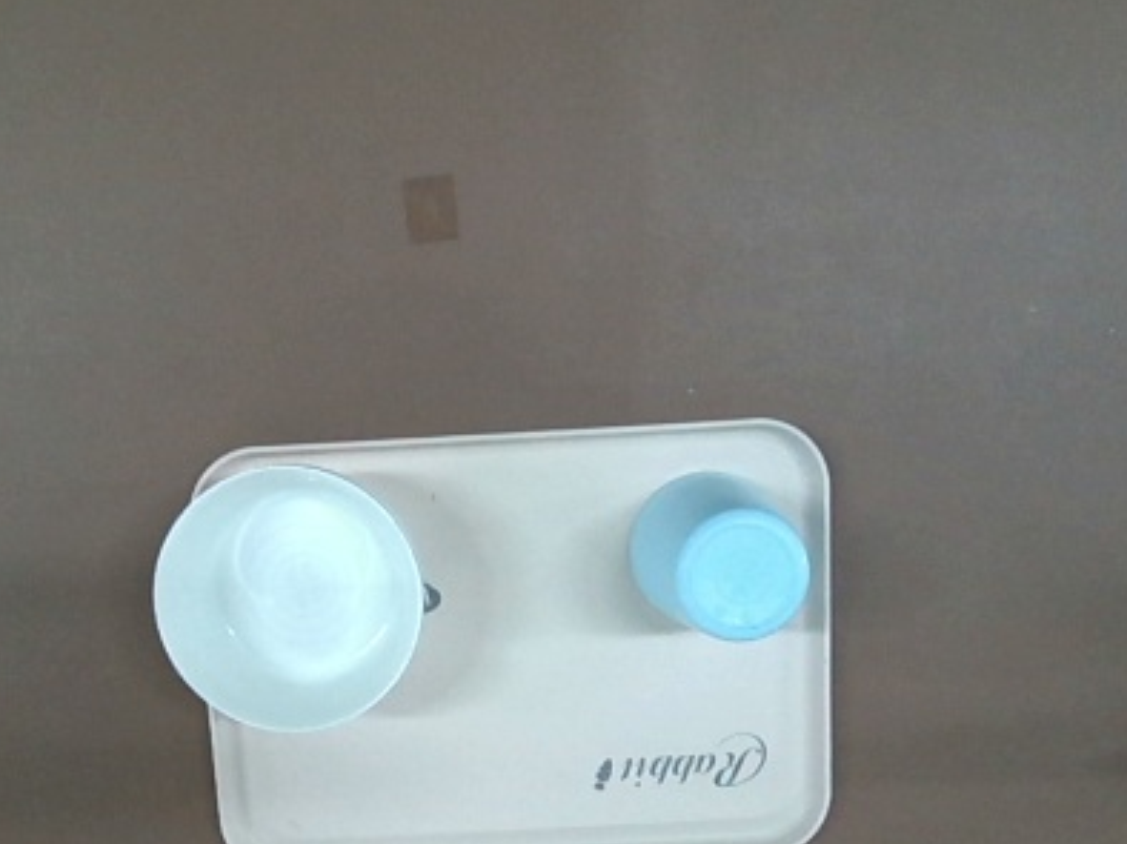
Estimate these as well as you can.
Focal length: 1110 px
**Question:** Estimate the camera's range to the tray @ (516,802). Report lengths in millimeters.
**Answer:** Somewhere near 563 millimeters.

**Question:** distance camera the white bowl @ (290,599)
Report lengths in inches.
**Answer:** The camera is 20.9 inches from the white bowl @ (290,599).

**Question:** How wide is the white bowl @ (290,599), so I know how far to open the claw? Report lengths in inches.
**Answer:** 4.7 inches

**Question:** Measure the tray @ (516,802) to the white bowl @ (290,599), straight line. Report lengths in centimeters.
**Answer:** Around 15.4 centimeters, point to point.

